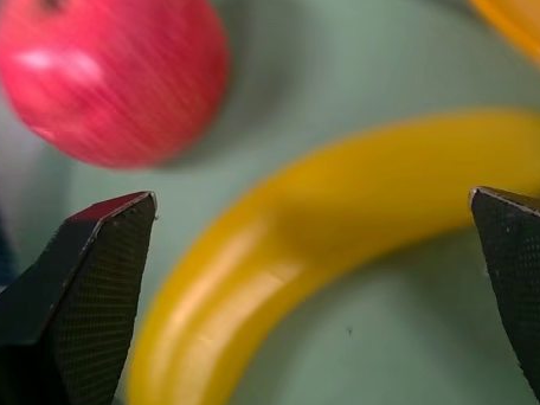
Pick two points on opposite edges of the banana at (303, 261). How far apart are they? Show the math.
Actual span ≈ 13.1 cm
Edges: (128, 390), (510, 110)
Span in pixels = √((510 - 128)² + (390 - 110)²) = 474 px
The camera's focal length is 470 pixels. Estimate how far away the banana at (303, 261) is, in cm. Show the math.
Distance from the camera = focal length × actual span / span in pixels = 470 × 13.1 / 474 = 13.0 cm
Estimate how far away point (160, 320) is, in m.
0.133
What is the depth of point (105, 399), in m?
0.073
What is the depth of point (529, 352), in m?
0.078
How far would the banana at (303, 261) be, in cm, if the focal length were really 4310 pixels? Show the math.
Distance from the camera = focal length × actual span / span in pixels = 4310 × 13.1 / 474 = 119.1 cm
